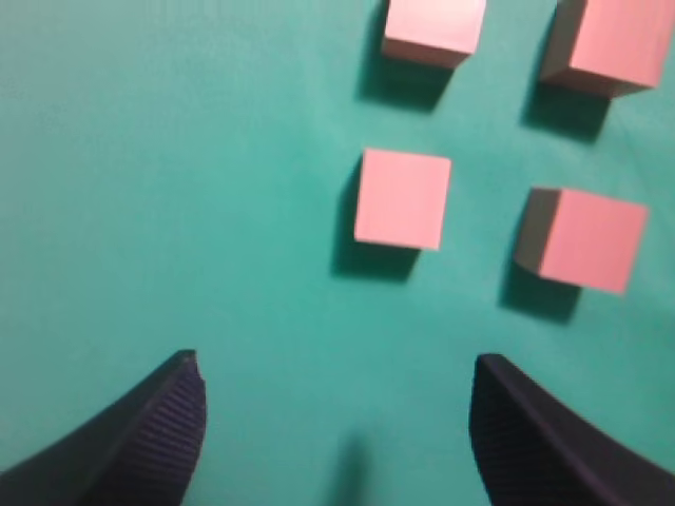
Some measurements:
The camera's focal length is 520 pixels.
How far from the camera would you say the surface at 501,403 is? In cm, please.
9.2 centimetres
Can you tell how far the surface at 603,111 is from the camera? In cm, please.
19.4 centimetres
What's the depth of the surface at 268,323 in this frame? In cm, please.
20.8 centimetres
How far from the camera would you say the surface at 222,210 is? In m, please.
0.203 metres
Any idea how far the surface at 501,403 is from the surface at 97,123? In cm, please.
17.9 centimetres
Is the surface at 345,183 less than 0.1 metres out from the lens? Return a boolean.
false
